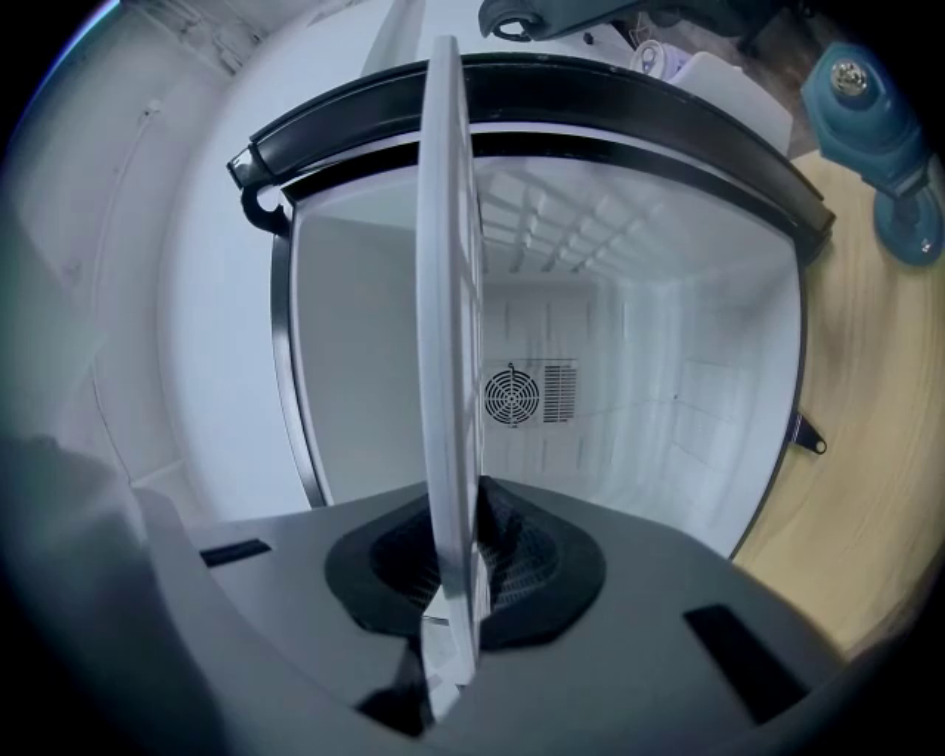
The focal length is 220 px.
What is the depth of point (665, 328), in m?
0.28
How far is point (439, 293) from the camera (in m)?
0.06
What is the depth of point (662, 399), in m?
0.29
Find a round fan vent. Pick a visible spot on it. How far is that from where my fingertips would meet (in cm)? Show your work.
Where the fingertips would meet: at (459, 478), depth ≈ 10.7 cm
Round fan vent: at (510, 390), depth ≈ 32.4 cm
Forward = object depth - fingertip depth = 32.4 - 10.7 = 21.7 cm
Right of the fingertips ≈ 6.2 cm
Down from the fingertips ≈ -2.8 cm
Straight-line distance = √(forward² + right² + down²) = √(21.7² + 6.2² + (-2.8)²) = 22.7 cm
